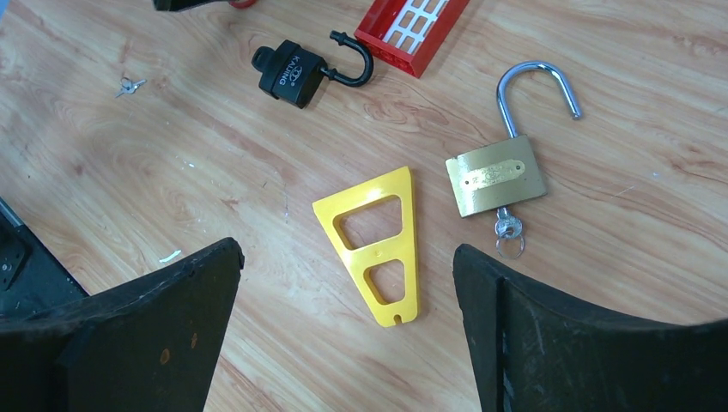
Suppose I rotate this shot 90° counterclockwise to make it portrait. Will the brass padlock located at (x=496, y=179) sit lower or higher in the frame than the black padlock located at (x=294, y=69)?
higher
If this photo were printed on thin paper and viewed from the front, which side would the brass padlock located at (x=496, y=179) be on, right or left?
right
